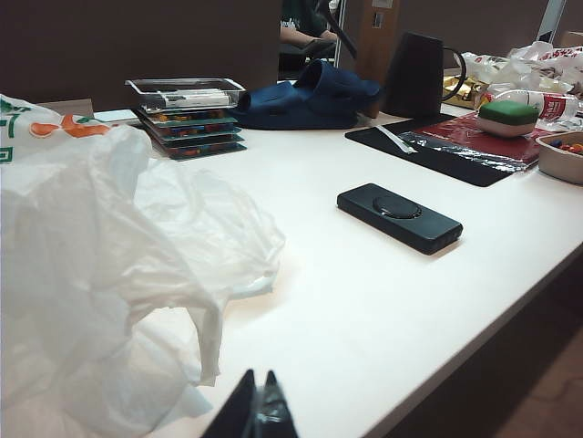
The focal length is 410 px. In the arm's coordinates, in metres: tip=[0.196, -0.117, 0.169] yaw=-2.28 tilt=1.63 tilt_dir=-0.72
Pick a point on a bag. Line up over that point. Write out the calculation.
Bag: pixel (100, 274)
Where the gripper would land: below the picture
Gap right in the picture ~ -0.087 m
Gap up in the picture ~ 0.100 m
Picture right, in the arm's axes = (cos(yaw), sin(yaw)) = (cos(-2.28), sin(-2.28)) = (-0.651, -0.759)
Picture up, in the arm's axes = (-sin(yaw), cos(yaw)) = (0.759, -0.651)
Move = gap right * picture right + gap up * picture up = -0.087 * (-0.651, -0.759) + 0.100 * (0.759, -0.651) = (0.133, 0.001) m
New position = tip + move = (0.196, -0.117) + (0.133, 0.001) = (0.329, -0.116) m
Distance to move = sqrt(0.133**2 + 0.001**2) = 0.133 m
Lined up to begin with (within 0.02 m)? 0.133 >= 0.02, so no
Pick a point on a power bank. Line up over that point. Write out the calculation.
Power bank: pixel (399, 216)
Where the gripper would land: below the picture
Gap right in the picture ~ 0.124 m
Gap up in the picture ~ 0.359 m
Picture right, in the arm's axes = (cos(yaw), sin(yaw)) = (cos(-2.28), sin(-2.28)) = (-0.651, -0.759)
Picture up, in the arm's axes = (-sin(yaw), cos(yaw)) = (0.759, -0.651)
Move = gap right * picture right + gap up * picture up = 0.124 * (-0.651, -0.759) + 0.359 * (0.759, -0.651) = (0.192, -0.328) m
New position = tip + move = (0.196, -0.117) + (0.192, -0.328) = (0.388, -0.445) m
Distance to move = sqrt(0.192**2 + (-0.328)**2) = 0.380 m
Lined up to begin with (within 0.02 m)? 0.380 >= 0.02, so no
